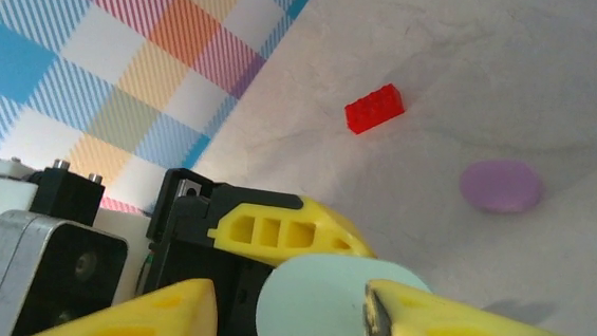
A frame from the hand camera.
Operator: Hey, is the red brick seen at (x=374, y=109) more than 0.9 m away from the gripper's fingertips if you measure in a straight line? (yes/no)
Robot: No
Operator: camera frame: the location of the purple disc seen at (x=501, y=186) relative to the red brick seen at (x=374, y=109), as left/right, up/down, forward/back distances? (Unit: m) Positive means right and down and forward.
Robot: [0.075, 0.073, -0.126]
